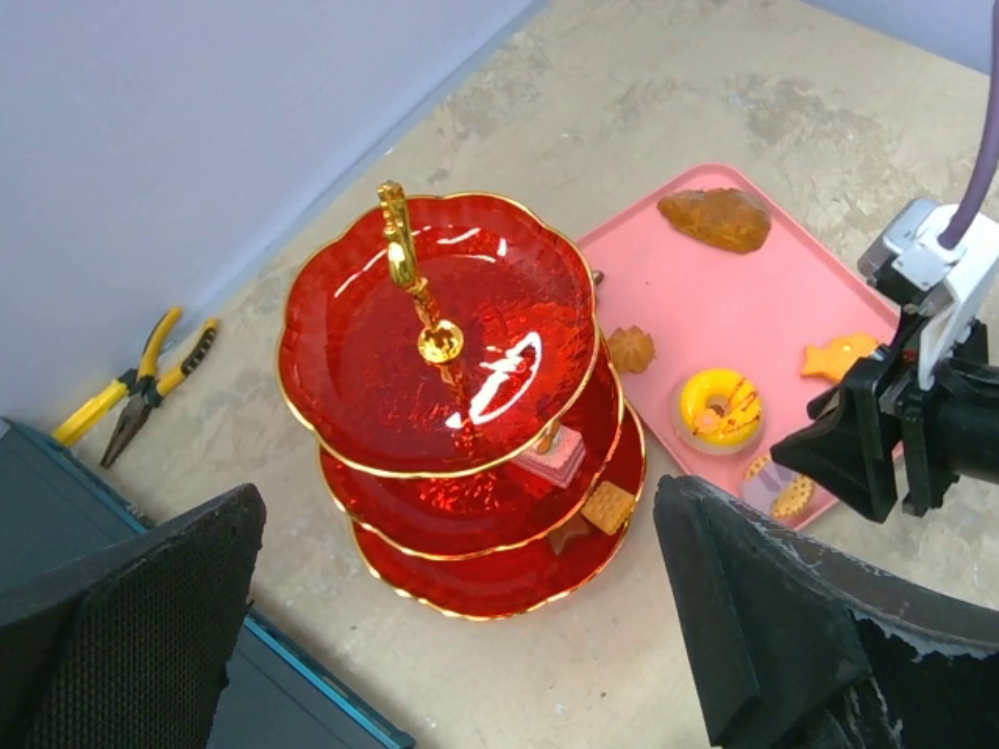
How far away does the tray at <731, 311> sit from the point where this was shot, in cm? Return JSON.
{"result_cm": 57.1}
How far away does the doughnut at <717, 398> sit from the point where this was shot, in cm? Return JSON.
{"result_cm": 52.3}
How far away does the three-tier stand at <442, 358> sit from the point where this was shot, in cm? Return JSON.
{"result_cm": 33.9}
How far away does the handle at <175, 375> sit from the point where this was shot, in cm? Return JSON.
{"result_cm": 61.7}
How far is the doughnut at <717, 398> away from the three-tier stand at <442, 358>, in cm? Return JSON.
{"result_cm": 27.1}
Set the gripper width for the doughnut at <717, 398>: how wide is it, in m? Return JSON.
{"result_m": 0.066}
